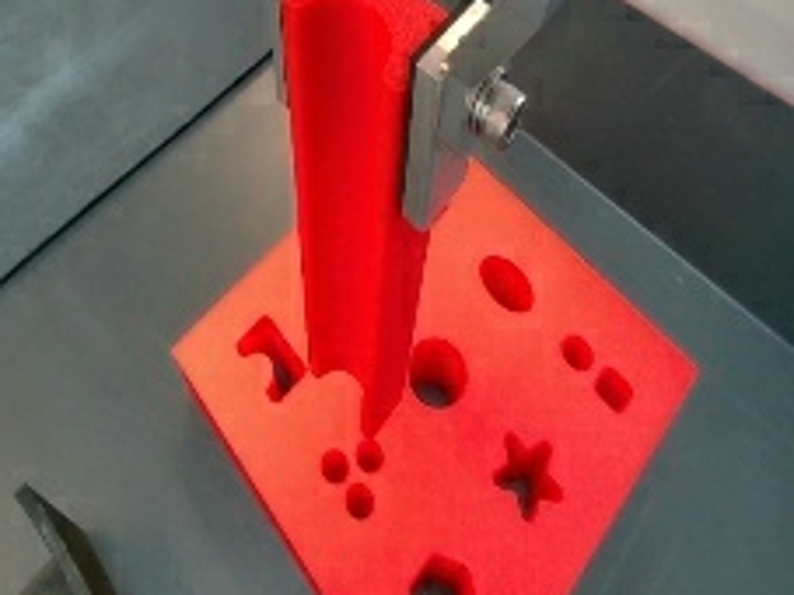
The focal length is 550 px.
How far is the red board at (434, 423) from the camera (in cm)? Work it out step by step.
Actual span ≈ 22.2 cm
Edge pixels: (299, 559), (588, 270)
Span in the image = sqrt((588 - 299)^2 + (559 - 270)^2) = 409 px
Distance = focal length * actual span / span in the image = 550 * 22.2 / 409 = 29.9 cm
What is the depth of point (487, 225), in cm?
36.8
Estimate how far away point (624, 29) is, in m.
0.373
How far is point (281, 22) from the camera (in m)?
0.127
